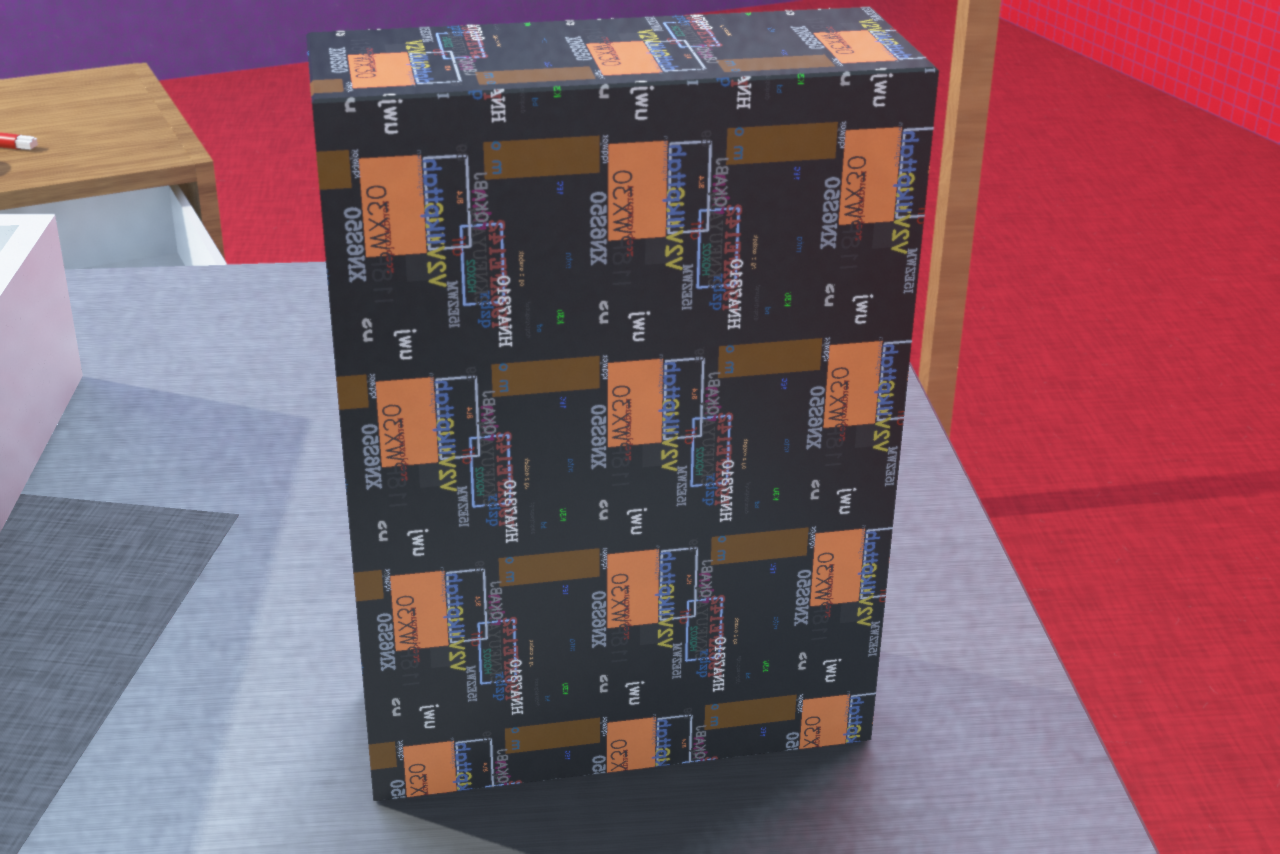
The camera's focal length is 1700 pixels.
**Question:** Please estimate how far the spot at pixel (836, 627) lies from the box at (619, 380).
**Answer:** Around 0.111 metres

**Question:** what depth is the spot at pixel (552, 82) at
**Answer:** Around 0.410 metres

**Question:** Give me the range from the camera to the box at (619, 380).
**Answer:** Around 0.450 metres

**Question:** So how far away from us is the spot at pixel (451, 594) in this picture?
**Answer:** Around 0.474 metres

**Question:** Say which is more distant from the camera: the spot at pixel (1041, 478) or the spot at pixel (777, 367).
**Answer:** The spot at pixel (1041, 478)

**Question:** Is the spot at pixel (836, 627) less than 1.2 metres from the camera?
**Answer:** Yep

